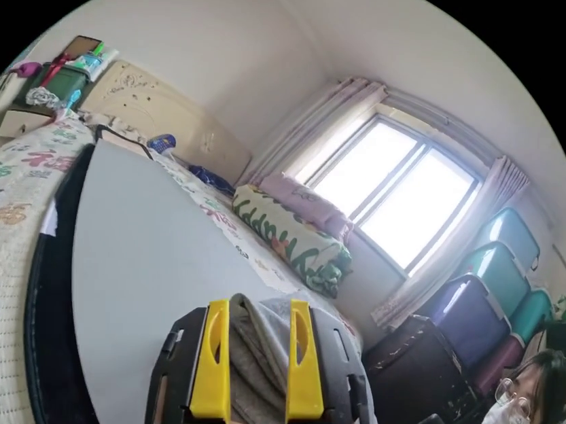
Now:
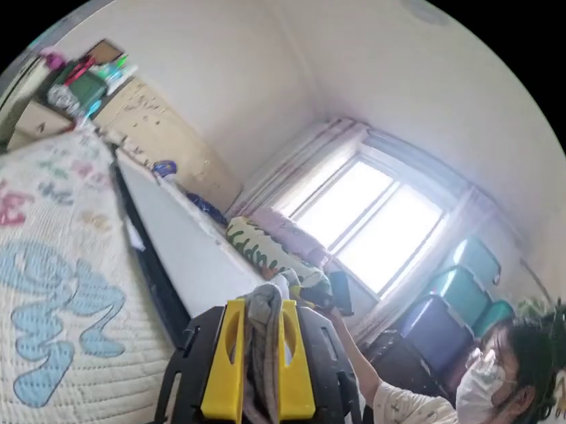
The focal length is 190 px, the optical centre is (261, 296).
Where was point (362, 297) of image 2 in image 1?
[388, 273]
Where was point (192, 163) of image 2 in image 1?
[194, 135]
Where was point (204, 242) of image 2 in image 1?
[181, 213]
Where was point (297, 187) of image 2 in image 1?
[310, 151]
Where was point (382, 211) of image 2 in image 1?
[408, 177]
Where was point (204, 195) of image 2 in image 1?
[208, 166]
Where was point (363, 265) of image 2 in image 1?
[388, 237]
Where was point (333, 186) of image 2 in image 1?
[351, 149]
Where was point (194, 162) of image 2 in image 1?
[196, 133]
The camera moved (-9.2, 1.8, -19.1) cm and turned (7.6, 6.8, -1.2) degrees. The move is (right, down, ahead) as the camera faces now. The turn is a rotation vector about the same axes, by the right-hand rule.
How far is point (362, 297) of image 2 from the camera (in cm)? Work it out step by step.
Same point in image 1: (388, 273)
Lens distortion: too large to triangulate
Estimated depth ~ 184.7 cm
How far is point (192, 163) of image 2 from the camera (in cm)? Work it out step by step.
Same point in image 1: (194, 135)
Lens distortion: too large to triangulate
Estimated depth ~ 202.9 cm
